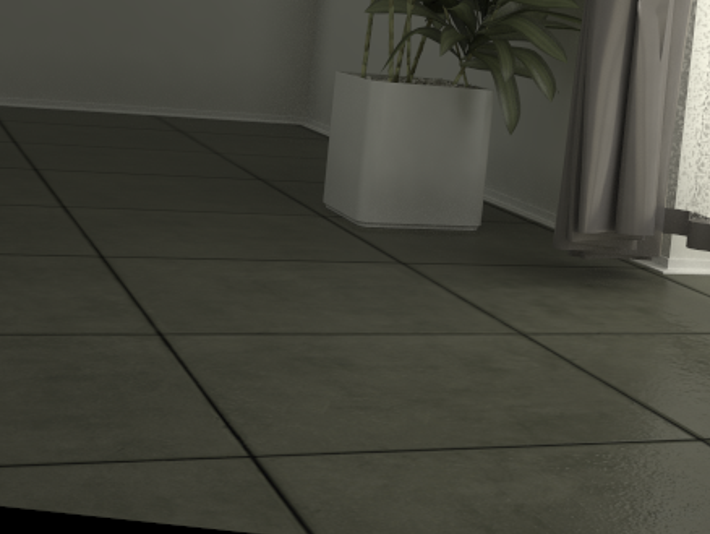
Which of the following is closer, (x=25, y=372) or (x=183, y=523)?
(x=183, y=523)

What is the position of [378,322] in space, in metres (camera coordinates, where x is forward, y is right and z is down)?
(2.49, 0.04, 0.09)

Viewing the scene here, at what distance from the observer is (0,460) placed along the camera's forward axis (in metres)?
1.68

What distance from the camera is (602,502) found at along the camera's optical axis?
1.67m

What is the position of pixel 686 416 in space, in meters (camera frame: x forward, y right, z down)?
(2.05, 0.47, 0.22)

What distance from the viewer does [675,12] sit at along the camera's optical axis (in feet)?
9.73

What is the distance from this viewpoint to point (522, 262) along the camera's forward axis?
10.5 feet

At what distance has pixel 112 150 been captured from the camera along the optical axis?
179 inches

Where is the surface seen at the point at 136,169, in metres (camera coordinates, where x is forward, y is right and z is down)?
(4.16, -0.61, -0.28)

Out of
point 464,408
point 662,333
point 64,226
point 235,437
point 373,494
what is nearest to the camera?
point 373,494

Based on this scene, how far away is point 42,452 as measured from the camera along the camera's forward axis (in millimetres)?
1716

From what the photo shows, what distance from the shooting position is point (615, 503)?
1.67 m

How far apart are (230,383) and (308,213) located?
1.61 meters

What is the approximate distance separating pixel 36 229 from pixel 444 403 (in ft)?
4.42

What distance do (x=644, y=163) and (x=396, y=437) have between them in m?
1.25

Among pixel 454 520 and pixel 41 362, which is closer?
pixel 454 520

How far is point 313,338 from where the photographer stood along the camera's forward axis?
2.34m

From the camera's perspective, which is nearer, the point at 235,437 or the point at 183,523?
the point at 183,523

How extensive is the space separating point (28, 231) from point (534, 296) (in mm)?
1056

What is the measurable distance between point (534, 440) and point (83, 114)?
3984mm

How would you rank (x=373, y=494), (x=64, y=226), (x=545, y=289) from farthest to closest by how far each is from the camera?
(x=64, y=226), (x=545, y=289), (x=373, y=494)

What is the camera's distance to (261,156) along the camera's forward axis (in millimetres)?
4743

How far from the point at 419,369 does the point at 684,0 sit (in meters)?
1.21
